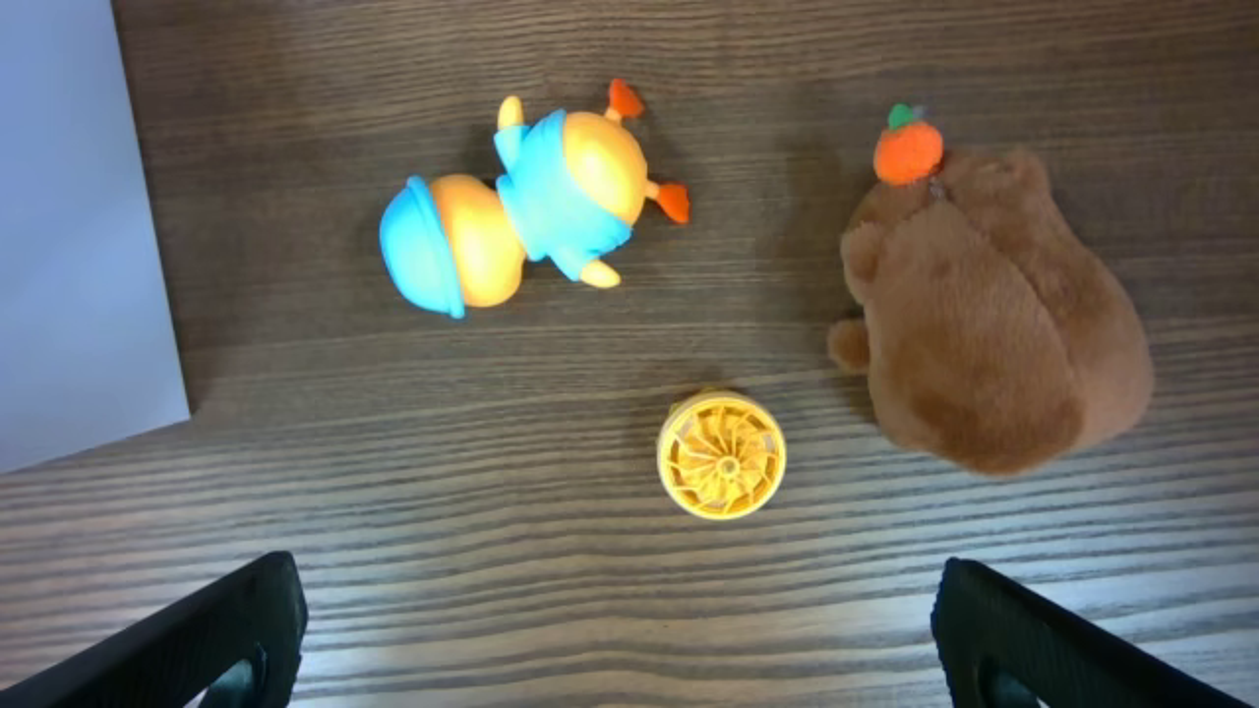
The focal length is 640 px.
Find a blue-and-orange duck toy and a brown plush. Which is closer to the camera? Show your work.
Blue-and-orange duck toy: pixel (465, 229), depth ~ 22.6 cm
Brown plush: pixel (998, 351), depth ~ 18.9 cm
Depths: 18.9 < 22.6
Closer to the camera: brown plush
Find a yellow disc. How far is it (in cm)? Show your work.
Position in the image: (719, 445)
Opposite edges: (658, 456), (785, 456)
Apparent size = 785 - 658 = 127 px
True size ~ 5.1 cm
Depth = focal length * true size / apparent size = 640 * 5.1 / 127 = 25.7 cm
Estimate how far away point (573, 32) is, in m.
0.261
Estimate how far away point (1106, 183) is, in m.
0.267
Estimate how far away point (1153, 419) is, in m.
0.276
